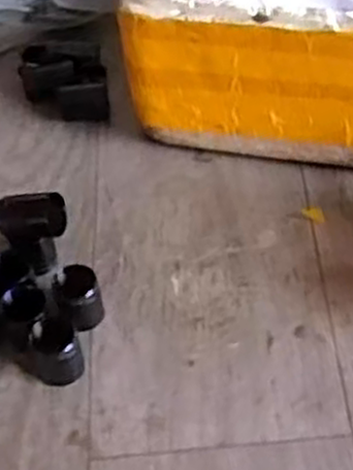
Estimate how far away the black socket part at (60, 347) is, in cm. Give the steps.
Opposite edges: (56, 317), (56, 385)
Real span: about 3.2 cm
Span in pixels = 385 - 317 = 68 px
Focal length: about 800 px
Depth = focal length * real span / span in pixels = 800 * 3.2 / 68 = 37.6 cm
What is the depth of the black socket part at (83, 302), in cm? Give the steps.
Opposite edges: (72, 264), (86, 330)
Real span: about 3.4 cm
Span in pixels = sqrt((86 - 72)^2 + (330 - 264)^2) = 67 px
Depth = focal length * real span / span in pixels = 800 * 3.4 / 67 = 40.6 cm
